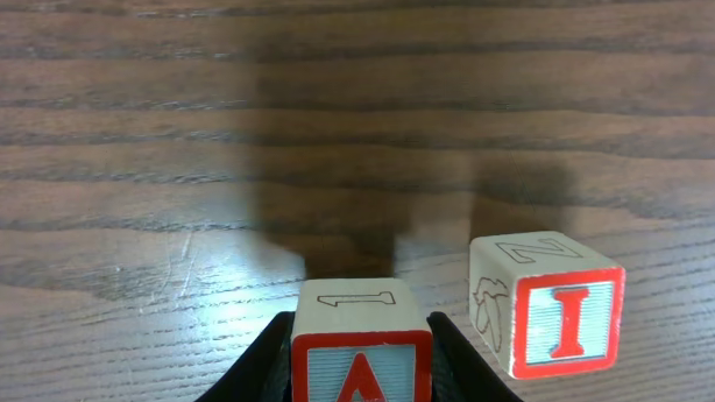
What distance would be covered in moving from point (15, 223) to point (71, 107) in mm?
38

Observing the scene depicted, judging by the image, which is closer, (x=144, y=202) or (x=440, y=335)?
(x=440, y=335)

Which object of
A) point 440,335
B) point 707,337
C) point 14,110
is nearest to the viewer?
point 440,335

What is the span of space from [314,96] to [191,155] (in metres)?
0.04

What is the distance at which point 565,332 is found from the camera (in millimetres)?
97

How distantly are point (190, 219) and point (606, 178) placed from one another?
0.13 meters

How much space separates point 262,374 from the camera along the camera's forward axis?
0.06 metres

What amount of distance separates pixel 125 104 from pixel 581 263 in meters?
0.13

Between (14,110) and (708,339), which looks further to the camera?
(708,339)

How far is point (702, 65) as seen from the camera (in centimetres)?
11.6

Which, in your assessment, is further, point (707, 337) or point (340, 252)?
point (707, 337)

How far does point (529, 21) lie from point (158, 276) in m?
0.13

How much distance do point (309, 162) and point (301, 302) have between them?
0.132ft

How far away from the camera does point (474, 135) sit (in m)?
0.11

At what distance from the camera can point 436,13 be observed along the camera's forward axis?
10.6cm

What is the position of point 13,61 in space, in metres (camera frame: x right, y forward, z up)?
(-0.090, 0.098, 0.037)

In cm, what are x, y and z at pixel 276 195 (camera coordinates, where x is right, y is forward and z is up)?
(-2.4, 11.3, 0.2)

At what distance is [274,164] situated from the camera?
111 millimetres

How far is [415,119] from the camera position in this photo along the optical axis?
11.2 centimetres

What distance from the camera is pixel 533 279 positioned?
3.67 inches

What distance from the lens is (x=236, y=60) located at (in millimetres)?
103

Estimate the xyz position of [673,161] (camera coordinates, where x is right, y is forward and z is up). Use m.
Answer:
(0.104, 0.123, 0.013)

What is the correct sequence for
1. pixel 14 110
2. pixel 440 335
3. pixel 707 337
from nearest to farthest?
pixel 440 335
pixel 14 110
pixel 707 337
